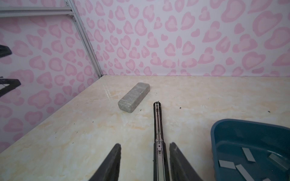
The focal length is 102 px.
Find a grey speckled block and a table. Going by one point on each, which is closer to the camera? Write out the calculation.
Grey speckled block: pixel (134, 97), depth ≈ 41.1 cm
Table: pixel (70, 141), depth ≈ 34.3 cm
Comparison: 34.3 < 41.1
Closer: table
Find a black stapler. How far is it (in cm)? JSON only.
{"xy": [157, 122], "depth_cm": 30.7}
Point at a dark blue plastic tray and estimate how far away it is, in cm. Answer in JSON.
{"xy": [220, 125], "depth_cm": 22.8}
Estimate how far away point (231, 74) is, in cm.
49.6
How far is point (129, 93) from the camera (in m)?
0.441
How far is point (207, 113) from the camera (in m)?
0.331
